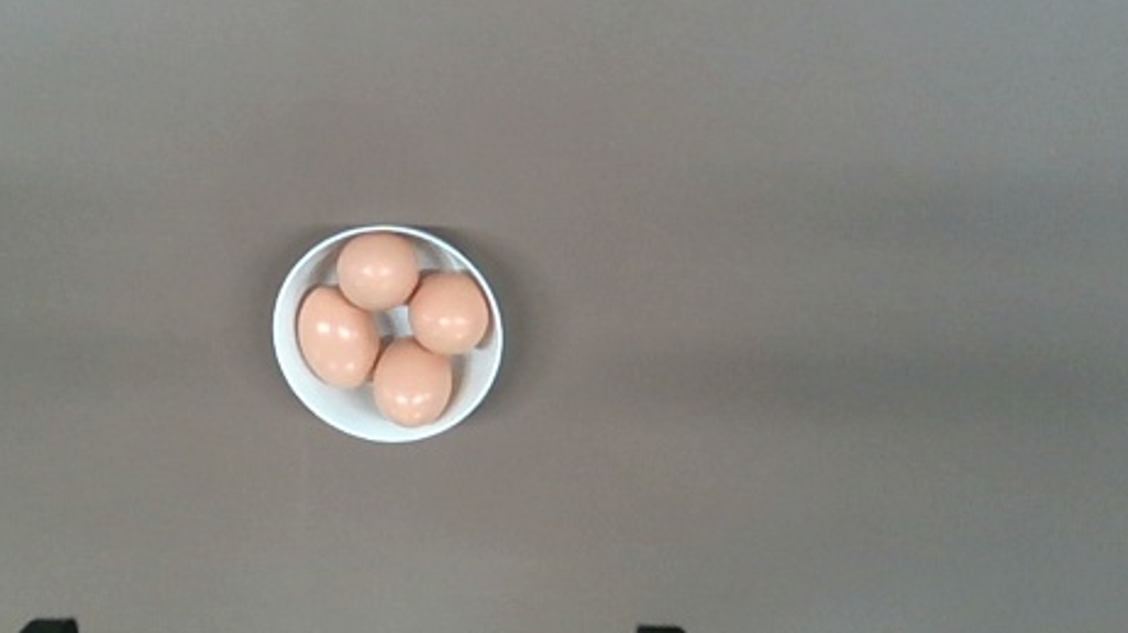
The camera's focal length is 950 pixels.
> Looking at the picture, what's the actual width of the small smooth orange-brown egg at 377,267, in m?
About 0.040 metres.
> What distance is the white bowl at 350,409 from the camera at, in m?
About 0.516 metres.
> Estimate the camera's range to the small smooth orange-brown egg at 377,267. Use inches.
About 18.5 inches.
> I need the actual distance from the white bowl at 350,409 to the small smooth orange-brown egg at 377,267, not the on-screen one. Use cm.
About 9.0 centimetres.
